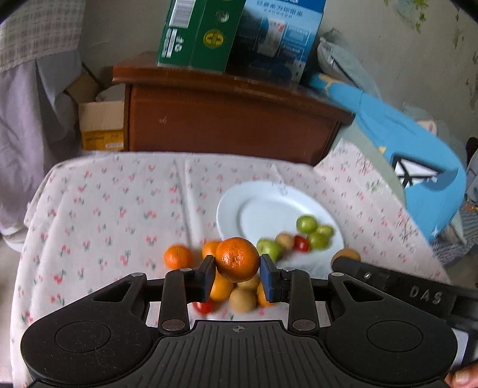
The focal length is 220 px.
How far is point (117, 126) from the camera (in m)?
0.444
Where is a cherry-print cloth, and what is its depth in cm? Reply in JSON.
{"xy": [103, 218], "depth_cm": 25.9}
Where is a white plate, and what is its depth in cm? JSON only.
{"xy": [254, 210], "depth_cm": 34.3}
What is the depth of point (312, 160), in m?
0.512
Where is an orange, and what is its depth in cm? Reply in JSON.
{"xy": [236, 256], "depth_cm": 14.2}
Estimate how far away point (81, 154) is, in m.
0.460
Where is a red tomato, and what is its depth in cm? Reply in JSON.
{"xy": [205, 307], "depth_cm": 20.5}
